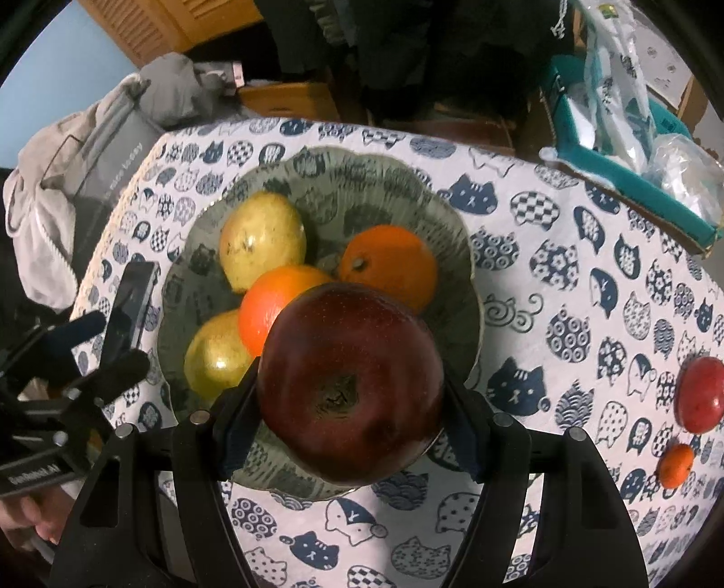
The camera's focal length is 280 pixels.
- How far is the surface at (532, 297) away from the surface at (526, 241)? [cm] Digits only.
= 4.3
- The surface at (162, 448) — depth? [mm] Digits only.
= 61
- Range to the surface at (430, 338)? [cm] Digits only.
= 9.5
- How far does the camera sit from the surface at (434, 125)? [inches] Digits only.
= 21.3
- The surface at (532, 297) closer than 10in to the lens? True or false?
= true
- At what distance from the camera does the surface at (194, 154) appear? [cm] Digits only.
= 30.6
